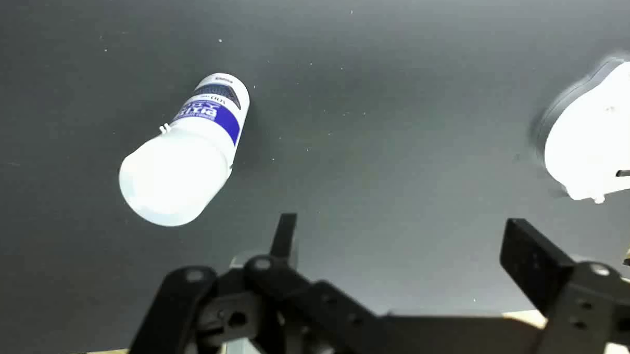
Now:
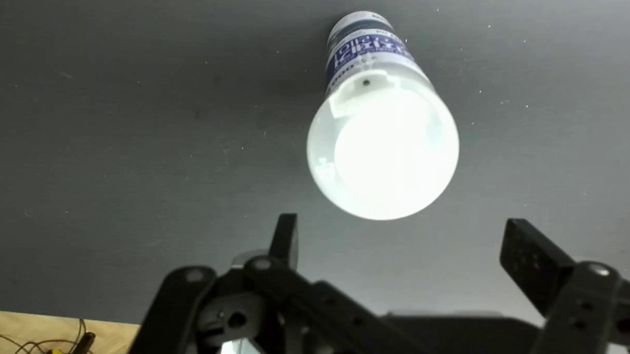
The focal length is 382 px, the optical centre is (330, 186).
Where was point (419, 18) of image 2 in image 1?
[259, 69]
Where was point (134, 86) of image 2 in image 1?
[65, 161]
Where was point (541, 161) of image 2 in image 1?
[395, 150]
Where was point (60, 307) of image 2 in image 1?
[56, 349]
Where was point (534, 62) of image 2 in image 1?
[357, 80]
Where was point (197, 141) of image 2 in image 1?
hidden
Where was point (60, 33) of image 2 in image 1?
[0, 135]
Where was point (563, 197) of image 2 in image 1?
[425, 174]
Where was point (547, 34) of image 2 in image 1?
[357, 59]
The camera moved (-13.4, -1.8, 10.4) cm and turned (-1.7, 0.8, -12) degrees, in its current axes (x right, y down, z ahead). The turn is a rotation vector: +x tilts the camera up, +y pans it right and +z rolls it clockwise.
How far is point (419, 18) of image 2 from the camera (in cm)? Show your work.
Match in image 1: (259, 69)
Lens distortion: small
Without the rotation = (259, 69) rotated by (1.7, -0.8, 12) degrees = (280, 43)
Disparity in x = 280 - 419 = -139 px
Pixels from centre = 280 - 330 = -50 px
Depth = (focal length * move right - pixels from centre * move ahead) / disparity = (382 * (-13.4) - (-50) * 10.4) / (-139) = (-5118.8 - (-520)) / (-139) = -4598.8 / (-139) = 33.1 cm
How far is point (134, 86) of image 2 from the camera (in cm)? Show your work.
Match in image 1: (65, 161)
Lens distortion: small
Without the rotation = (65, 161) rotated by (1.7, -0.8, 12) degrees = (68, 93)
Disparity in x = 68 - 134 = -66 px
Pixels from centre = 68 - 330 = -262 px
Depth = (focal length * move right - pixels from centre * move ahead) / disparity = (382 * (-13.4) - (-262) * 10.4) / (-66) = (-5118.8 - (-2724.8)) / (-66) = -2394 / (-66) = 36.3 cm
